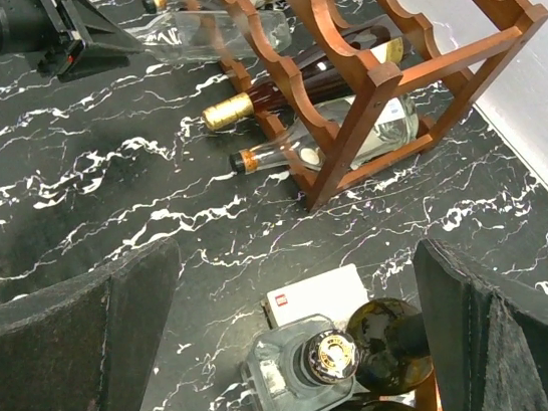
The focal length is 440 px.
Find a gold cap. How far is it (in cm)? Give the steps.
Location: (233, 110)
Endpoints: (204, 122), (251, 101)
Apparent size = √((251 − 204)² + (122 − 101)²) = 51 px
Actual size ≈ 6.7 cm
Distance = focal length × actual size ÷ apparent size = 440 × 6.7 ÷ 51 = 57.8 cm
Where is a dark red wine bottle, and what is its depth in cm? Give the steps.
Location: (386, 331)
Endpoints: (379, 299), (399, 394)
Apparent size = √((399 − 379)² + (394 − 299)²) = 97 px
Actual size ≈ 7.1 cm
Distance = focal length × actual size ÷ apparent size = 440 × 7.1 ÷ 97 = 32.2 cm
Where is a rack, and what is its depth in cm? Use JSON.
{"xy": [377, 80], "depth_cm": 34.5}
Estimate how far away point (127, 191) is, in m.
0.536
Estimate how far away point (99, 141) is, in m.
0.556
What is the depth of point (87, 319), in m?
0.088
